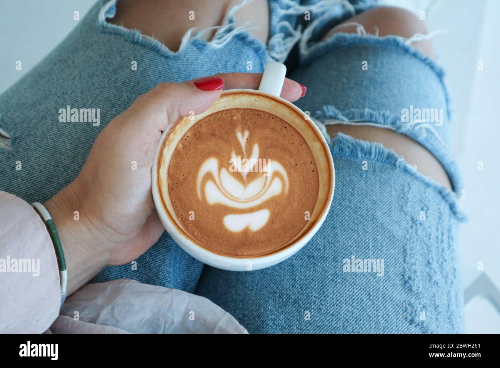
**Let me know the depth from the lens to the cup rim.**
The depth of the cup rim is 13.1 in.

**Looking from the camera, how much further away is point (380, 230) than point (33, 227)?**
Subtracting the depth of point (33, 227) from that of point (380, 230) gives 2.2 in.

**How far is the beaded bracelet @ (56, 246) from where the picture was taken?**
The z-distance from the camera to the beaded bracelet @ (56, 246) is 13.4 in.

